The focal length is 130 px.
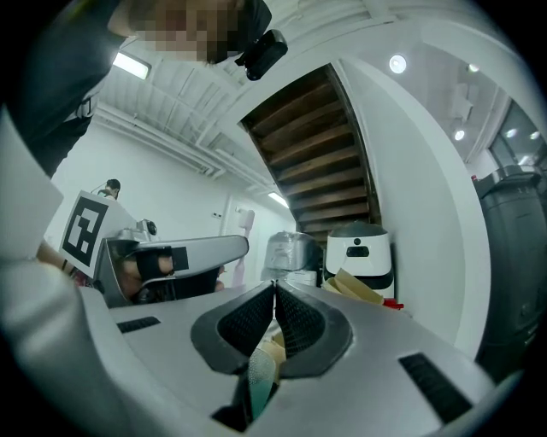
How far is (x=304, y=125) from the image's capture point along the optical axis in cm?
120.6

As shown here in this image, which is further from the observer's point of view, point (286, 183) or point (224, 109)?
point (286, 183)

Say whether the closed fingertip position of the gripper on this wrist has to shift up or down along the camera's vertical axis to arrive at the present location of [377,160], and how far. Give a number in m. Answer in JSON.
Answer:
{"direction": "up", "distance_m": 0.644}

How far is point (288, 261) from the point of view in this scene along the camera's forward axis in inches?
46.65

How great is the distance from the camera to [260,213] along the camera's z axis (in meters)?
3.217

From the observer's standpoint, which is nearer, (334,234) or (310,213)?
(334,234)

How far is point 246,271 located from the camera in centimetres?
269.4

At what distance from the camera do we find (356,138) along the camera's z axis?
106.7 centimetres

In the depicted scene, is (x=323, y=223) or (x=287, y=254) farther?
(x=323, y=223)

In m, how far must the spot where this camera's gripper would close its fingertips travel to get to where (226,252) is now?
0.048

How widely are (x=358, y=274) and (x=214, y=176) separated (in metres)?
2.542

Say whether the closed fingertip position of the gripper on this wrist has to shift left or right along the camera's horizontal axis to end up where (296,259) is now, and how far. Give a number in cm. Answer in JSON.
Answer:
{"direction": "right", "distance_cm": 21.8}

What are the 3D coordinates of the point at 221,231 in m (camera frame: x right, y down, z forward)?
(-0.992, 0.267, 2.384)

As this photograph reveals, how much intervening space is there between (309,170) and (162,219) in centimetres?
223.5

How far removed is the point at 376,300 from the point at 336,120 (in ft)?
5.123

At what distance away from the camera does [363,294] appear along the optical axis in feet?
1.788

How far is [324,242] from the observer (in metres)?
1.991

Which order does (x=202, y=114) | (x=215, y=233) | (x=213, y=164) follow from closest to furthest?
(x=202, y=114) < (x=213, y=164) < (x=215, y=233)

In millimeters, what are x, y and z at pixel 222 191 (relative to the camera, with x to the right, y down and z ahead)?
(-1028, -531, 2498)

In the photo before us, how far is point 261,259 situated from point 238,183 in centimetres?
184.2

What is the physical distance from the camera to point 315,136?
4.254ft

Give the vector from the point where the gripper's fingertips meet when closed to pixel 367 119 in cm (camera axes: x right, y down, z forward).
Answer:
(87.9, -96.9, 77.6)

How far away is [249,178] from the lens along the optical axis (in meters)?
2.475

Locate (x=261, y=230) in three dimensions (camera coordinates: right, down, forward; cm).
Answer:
(-28.8, 30.3, 319.4)

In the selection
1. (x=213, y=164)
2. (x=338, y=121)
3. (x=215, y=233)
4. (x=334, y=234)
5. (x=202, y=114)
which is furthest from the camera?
(x=215, y=233)

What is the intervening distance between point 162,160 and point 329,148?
2486 mm

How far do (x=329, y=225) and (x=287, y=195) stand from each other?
810mm
